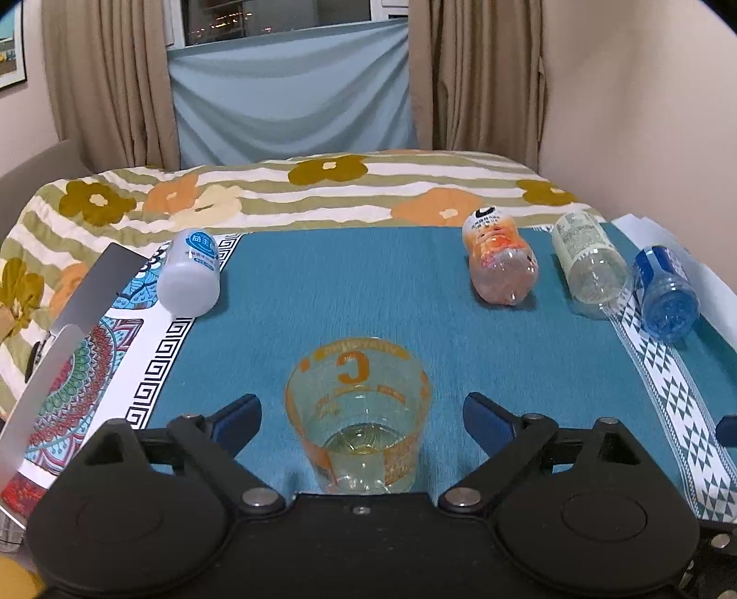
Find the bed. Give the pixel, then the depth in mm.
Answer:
(530,360), 241 mm

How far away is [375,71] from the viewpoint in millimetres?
1236

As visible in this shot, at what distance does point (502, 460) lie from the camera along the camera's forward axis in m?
0.072

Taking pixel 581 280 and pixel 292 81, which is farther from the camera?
pixel 292 81

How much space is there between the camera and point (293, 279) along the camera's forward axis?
33.5 centimetres

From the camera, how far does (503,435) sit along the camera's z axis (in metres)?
0.106

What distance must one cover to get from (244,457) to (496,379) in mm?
180

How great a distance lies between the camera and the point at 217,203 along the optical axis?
3.151 feet

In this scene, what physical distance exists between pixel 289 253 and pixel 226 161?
1420 mm

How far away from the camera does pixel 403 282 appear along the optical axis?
0.321 meters

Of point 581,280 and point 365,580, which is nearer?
point 365,580

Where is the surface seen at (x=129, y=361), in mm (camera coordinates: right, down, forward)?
(-214, 39, 261)

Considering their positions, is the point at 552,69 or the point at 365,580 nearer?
the point at 365,580

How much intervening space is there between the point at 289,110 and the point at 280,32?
1.302ft

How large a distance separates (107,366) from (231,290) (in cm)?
15.0

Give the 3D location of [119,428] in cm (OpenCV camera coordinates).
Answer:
(-7.0, 3.2, 7.7)

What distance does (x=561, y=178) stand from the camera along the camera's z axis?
1130mm

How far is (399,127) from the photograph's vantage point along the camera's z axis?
4.694 feet
